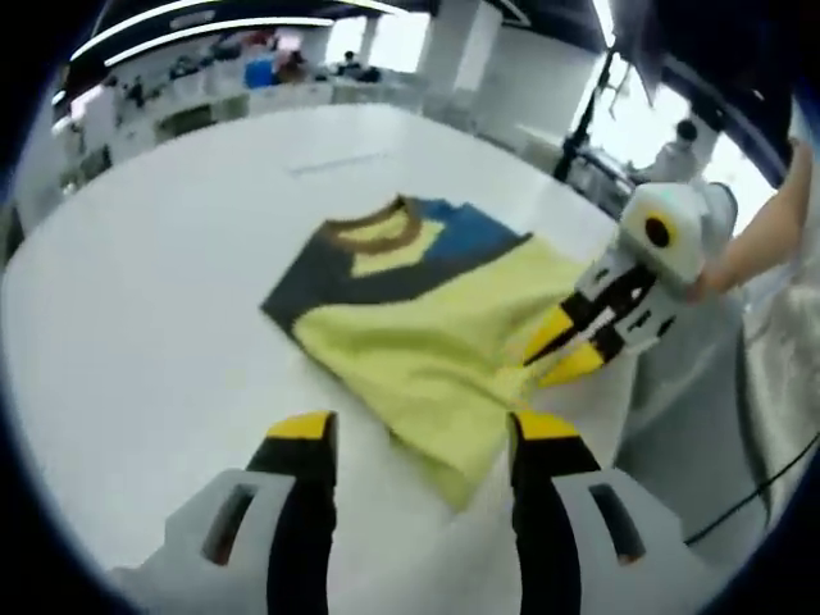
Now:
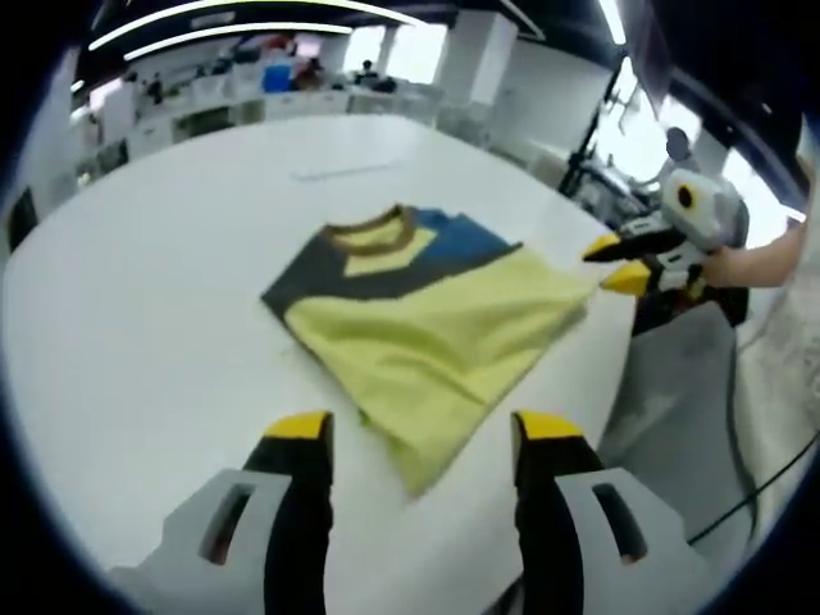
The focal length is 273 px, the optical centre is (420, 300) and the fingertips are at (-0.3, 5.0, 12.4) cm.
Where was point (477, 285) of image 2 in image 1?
[492, 279]
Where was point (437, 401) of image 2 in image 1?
[460, 406]
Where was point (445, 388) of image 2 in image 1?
[470, 394]
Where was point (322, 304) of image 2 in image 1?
[331, 312]
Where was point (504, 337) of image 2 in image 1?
[524, 334]
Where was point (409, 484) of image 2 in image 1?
[450, 502]
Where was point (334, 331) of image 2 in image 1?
[346, 340]
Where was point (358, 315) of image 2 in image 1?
[370, 321]
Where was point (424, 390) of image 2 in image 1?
[445, 395]
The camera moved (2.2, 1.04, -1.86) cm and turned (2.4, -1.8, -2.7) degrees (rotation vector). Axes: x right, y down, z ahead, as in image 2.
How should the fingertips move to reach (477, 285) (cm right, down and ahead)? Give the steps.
Match in image 1: (492, 279)
Lens distortion: small
With the camera's turn undone = (492, 279) rotated by (-2.4, 1.8, 2.7) degrees = (502, 294)
Disparity in x = 502 - 477 = 25 px
Pixels from centre = 502 - 420 = 82 px
Depth = (focal length * move right - pixels from centre * move ahead) / disparity = (273 * 2.2 - 82 * (-1.86)) / 25 = (600.6 - (-152.52)) / 25 = 753.12 / 25 = 30.1 cm
Right of the camera = (x - centre x) * depth / focal length = (477 - 420) * 30.1 / 273 = 6.3 cm
Down from the camera = (y - centre y) * depth / focal length = (285 - 300) * 30.1 / 273 = -1.7 cm
From the fingertips = (right, down, depth) - fingertips = (6.3, -1.7, 30.1) - (-0.3, 5.0, 12.4) = (6.6, -6.7, 17.7) cm
Would closing now pinch that exact spot? no
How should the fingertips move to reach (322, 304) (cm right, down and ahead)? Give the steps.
Match in image 1: (331, 312)
Lens distortion: too large to triangulate
Depth: about 20.2 cm
Right of the camera: about -7.6 cm
Down from the camera: about 0.3 cm
From the fingertips = (right, down, depth) - fingertips = (-7.6, 0.3, 20.2) - (-0.3, 5.0, 12.4) = (-7.3, -4.7, 7.8) cm
Would closing now pinch that exact spot? no
